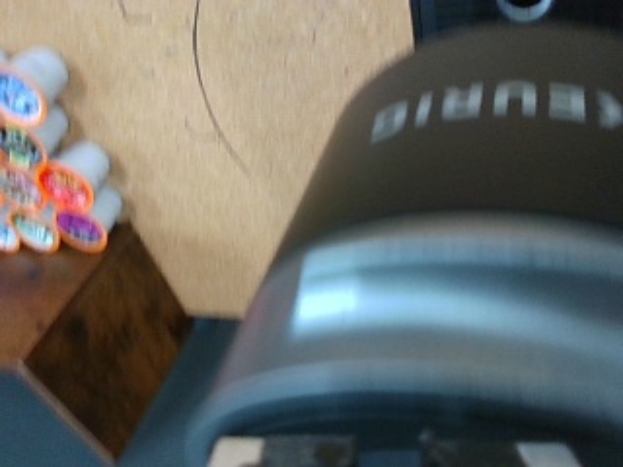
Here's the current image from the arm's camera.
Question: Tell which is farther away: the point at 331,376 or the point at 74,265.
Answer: point at 74,265

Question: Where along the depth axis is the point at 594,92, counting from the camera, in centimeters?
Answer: 12

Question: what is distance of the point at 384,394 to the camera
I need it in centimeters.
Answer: 8

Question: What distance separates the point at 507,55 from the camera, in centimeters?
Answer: 14

